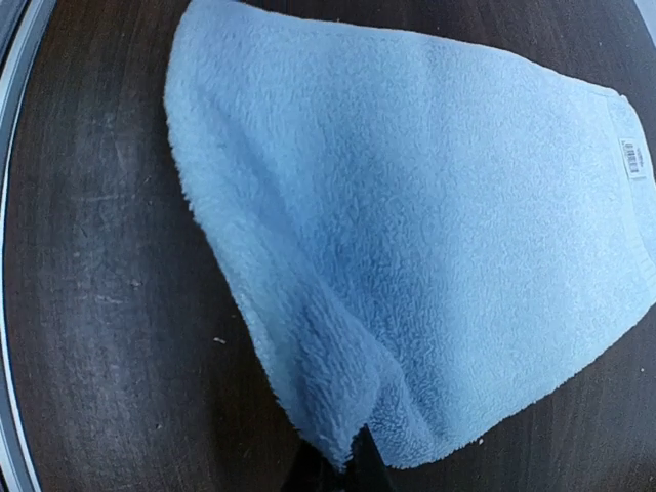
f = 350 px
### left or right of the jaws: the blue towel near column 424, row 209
right

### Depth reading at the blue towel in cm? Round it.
13

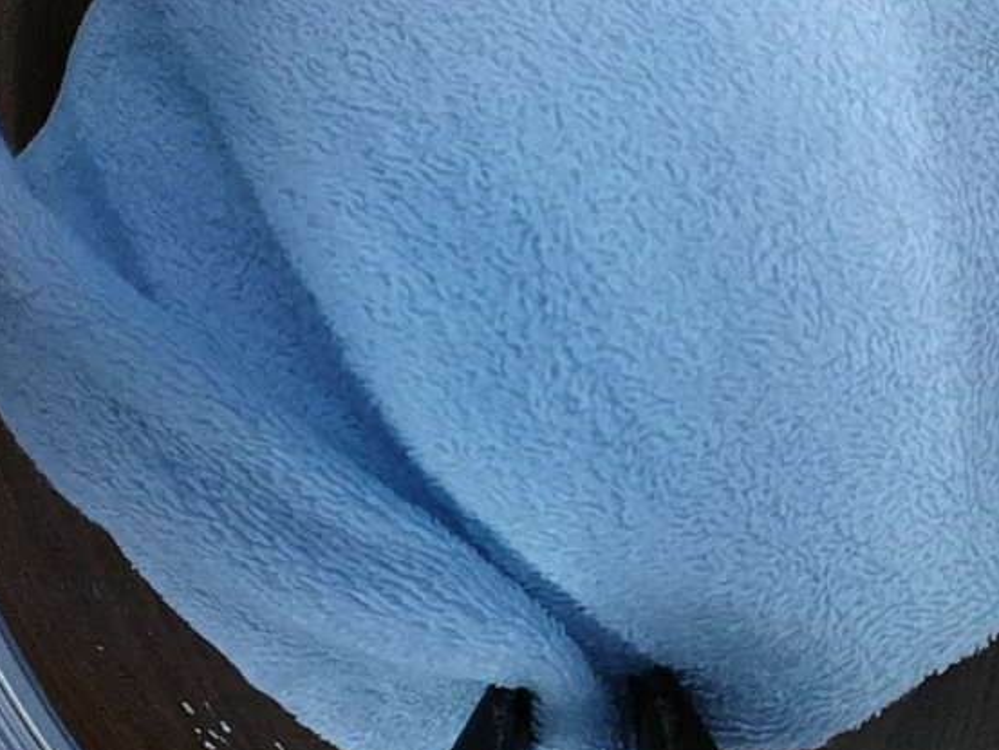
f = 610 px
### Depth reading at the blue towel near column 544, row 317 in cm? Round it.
8

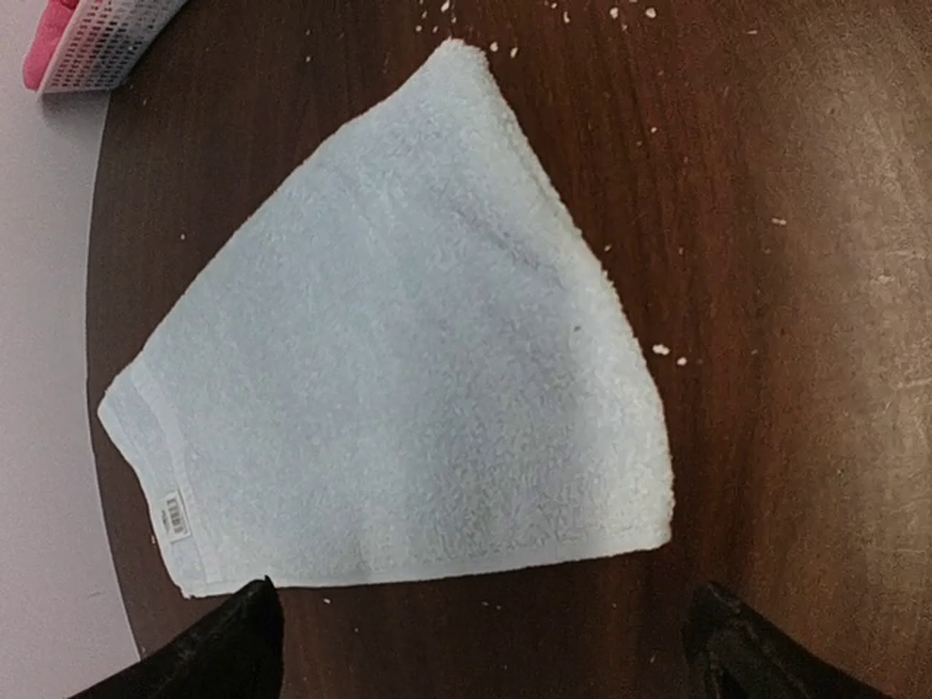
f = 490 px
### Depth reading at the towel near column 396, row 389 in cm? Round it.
17

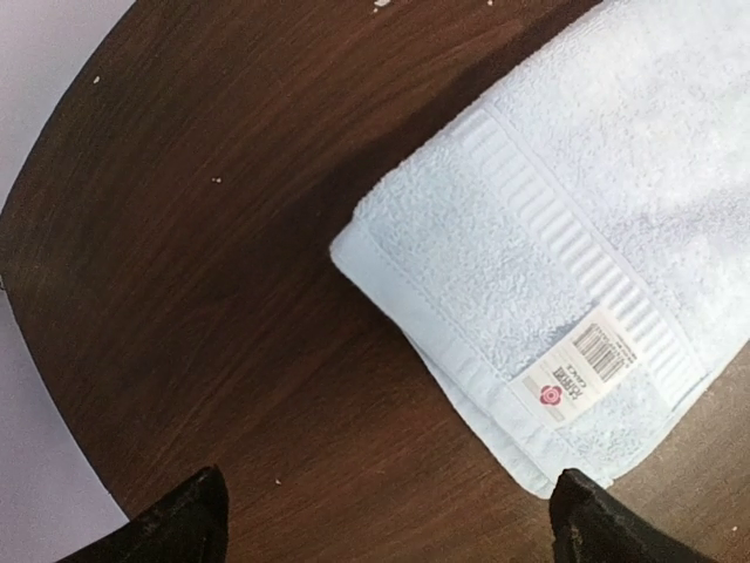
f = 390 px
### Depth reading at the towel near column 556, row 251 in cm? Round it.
15

